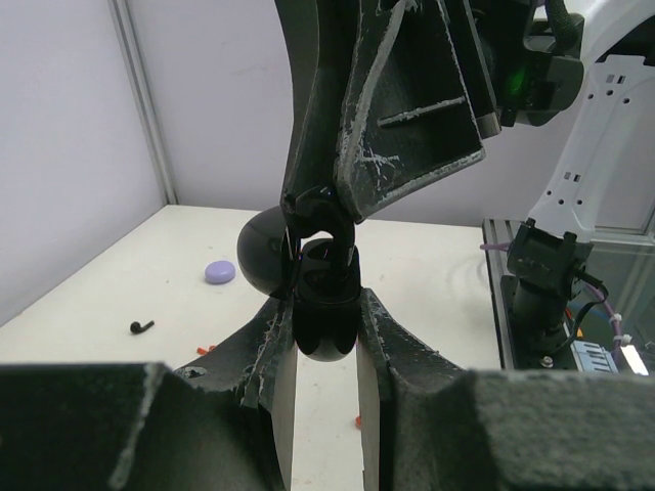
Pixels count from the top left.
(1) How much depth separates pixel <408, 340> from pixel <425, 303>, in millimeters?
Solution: approximately 500mm
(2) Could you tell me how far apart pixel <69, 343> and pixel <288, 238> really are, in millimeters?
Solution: approximately 569mm
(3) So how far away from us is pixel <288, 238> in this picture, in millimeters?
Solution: approximately 123mm
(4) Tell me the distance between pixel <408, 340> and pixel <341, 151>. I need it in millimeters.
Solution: approximately 54mm
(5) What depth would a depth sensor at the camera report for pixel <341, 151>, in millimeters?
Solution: approximately 112mm
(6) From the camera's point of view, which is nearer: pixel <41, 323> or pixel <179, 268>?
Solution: pixel <41, 323>
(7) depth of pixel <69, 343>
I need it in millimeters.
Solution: approximately 552mm
